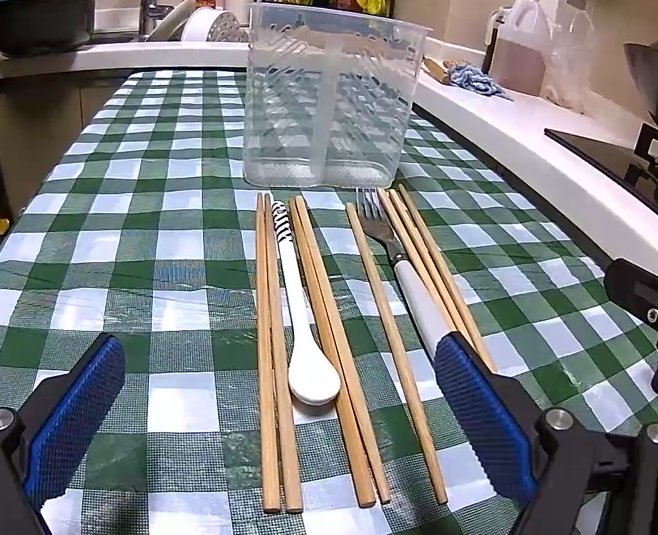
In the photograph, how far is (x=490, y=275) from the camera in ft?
0.928

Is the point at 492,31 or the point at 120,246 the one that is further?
the point at 492,31

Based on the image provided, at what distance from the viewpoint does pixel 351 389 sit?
7.20 inches

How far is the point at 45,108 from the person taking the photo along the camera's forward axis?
0.603 metres

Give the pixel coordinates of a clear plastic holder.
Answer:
(331, 105)

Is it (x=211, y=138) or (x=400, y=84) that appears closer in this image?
(x=400, y=84)

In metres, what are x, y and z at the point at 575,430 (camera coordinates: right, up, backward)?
(0.055, -0.037, -0.071)

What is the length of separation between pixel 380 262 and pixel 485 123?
0.295 m

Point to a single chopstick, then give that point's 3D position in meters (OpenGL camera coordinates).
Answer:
(396, 354), at (0.036, -0.046, -0.206)

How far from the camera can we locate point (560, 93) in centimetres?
75.9

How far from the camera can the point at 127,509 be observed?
0.119 m

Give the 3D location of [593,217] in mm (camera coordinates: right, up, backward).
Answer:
(249, 38, -315)

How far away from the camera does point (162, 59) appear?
0.623 meters

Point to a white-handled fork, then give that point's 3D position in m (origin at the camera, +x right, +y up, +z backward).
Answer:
(396, 256), at (0.046, 0.007, -0.271)

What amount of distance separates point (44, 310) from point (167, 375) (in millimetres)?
85

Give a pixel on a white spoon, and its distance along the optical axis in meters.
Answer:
(305,321), 0.213 meters

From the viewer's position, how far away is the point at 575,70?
2.323ft

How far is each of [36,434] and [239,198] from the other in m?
0.267

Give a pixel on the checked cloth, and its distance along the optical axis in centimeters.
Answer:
[164,256], 24.1 centimeters

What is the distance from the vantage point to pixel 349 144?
1.110ft

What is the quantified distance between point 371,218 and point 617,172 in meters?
0.325

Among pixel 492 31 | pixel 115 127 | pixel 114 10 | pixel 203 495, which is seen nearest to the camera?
pixel 203 495
